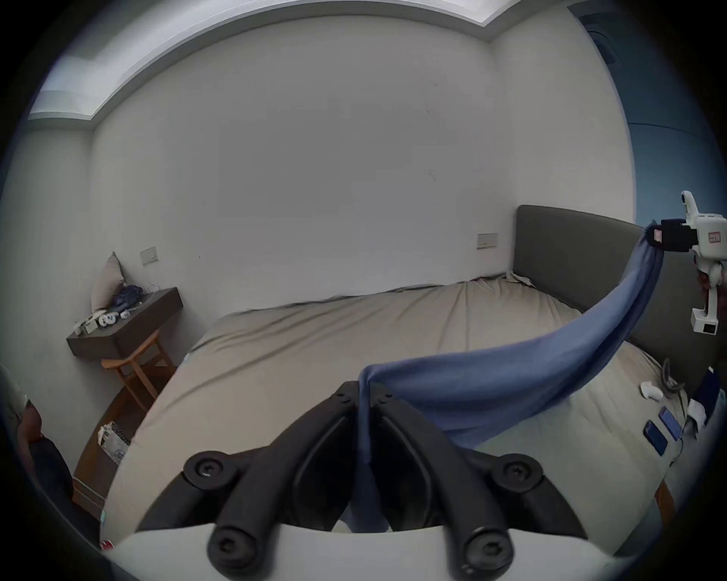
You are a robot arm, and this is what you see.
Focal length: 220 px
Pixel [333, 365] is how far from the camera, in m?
About 0.706m
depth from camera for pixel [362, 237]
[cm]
About 111.3cm
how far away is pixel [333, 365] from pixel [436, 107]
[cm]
About 139.5cm
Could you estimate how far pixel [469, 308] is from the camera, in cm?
About 97.6cm
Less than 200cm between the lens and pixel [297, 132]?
Yes
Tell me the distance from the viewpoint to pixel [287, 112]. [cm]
About 80.2cm
